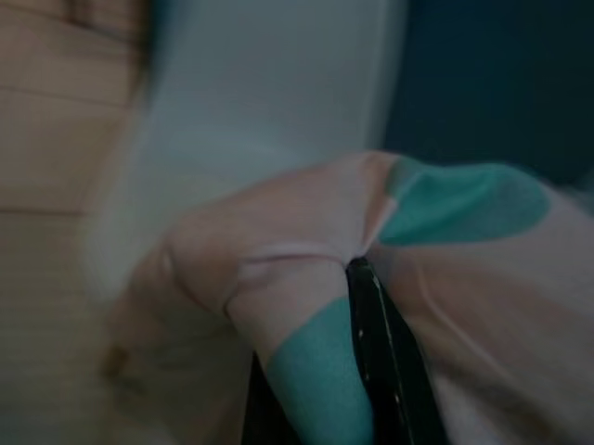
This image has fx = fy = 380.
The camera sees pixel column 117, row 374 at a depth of 82.9 centimeters.
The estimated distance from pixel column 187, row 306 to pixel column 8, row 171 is 113.8 centimeters.
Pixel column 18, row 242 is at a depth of 86.4 centimeters.
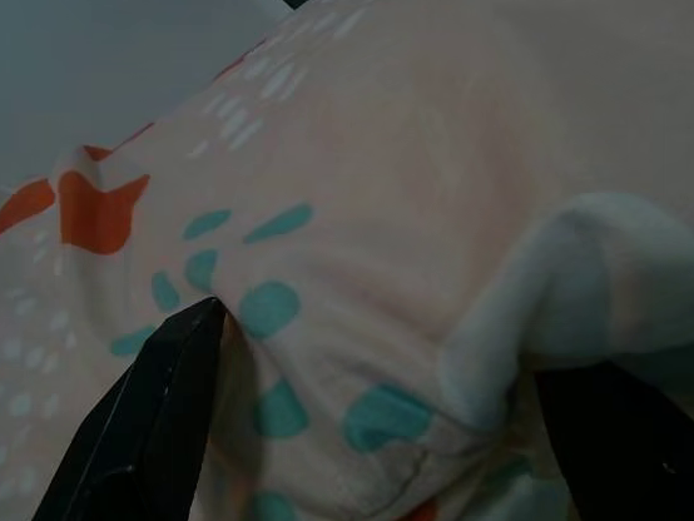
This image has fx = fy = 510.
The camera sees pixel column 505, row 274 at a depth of 7.5 centimeters.
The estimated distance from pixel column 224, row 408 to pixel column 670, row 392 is 7.8 centimeters.
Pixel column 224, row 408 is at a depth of 10.5 centimeters.
